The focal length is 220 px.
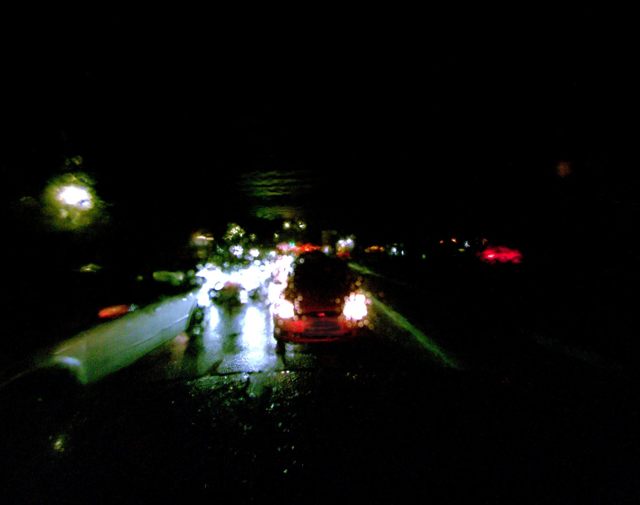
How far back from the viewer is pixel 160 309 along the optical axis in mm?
3407

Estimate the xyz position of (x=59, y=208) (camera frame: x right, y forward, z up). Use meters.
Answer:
(-12.01, 10.31, 2.11)

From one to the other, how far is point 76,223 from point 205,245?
1248 centimetres

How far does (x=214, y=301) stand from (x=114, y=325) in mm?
5778

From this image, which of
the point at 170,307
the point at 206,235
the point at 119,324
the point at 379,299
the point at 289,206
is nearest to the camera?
the point at 119,324

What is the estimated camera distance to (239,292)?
8.14 m

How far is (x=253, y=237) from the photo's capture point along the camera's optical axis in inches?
2938

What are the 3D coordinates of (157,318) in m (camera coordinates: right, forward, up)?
(-2.40, 3.28, -0.93)

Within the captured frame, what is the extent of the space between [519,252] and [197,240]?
2395 centimetres

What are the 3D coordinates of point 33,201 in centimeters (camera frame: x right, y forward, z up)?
(-1201, 937, 225)

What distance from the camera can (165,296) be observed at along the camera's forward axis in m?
3.84

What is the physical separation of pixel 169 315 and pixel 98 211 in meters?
13.4

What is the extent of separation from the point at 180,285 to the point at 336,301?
2939 millimetres

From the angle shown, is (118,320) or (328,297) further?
(328,297)

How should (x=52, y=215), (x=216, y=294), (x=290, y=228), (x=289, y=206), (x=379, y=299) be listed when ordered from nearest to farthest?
(x=379, y=299) → (x=216, y=294) → (x=52, y=215) → (x=289, y=206) → (x=290, y=228)

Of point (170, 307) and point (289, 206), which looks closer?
point (170, 307)

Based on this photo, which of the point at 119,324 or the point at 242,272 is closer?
the point at 119,324

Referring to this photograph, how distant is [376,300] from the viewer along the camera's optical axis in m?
7.03

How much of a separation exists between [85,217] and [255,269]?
9905mm

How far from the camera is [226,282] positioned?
26.7 feet

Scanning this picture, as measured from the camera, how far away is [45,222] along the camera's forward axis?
978 cm

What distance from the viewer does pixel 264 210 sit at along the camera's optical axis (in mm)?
18606

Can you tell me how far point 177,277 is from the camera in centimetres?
423
